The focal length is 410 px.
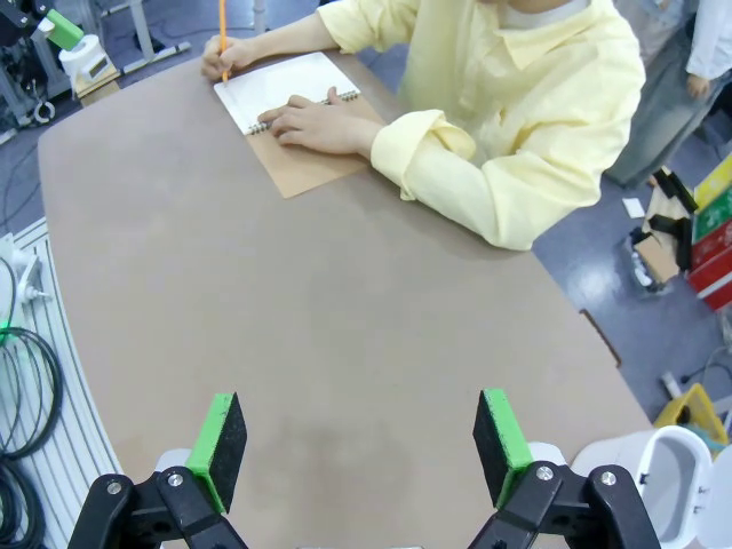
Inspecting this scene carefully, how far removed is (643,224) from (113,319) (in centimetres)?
229.1

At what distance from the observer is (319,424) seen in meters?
0.429

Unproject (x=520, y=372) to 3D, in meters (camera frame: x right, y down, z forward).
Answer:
(0.189, 0.107, 0.482)

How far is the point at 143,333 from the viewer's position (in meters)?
0.443

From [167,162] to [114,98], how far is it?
22.7cm

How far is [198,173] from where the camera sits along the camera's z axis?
0.545 metres

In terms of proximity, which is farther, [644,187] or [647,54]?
[644,187]

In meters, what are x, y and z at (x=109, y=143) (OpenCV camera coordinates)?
(-0.417, -0.229, 0.553)

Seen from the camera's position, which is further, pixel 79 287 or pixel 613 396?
pixel 613 396

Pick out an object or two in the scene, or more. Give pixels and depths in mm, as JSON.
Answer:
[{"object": "notebook", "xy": [287, 86], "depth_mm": 632}]

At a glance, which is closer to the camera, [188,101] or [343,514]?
[343,514]

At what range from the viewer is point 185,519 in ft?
0.248

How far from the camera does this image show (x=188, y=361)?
0.438 m

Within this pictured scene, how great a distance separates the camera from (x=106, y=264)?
0.471 meters

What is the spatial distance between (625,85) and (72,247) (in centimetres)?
77.8

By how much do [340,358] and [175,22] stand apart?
2.657 m

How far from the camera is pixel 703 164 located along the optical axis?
2.261m

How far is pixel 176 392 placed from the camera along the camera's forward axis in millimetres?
422
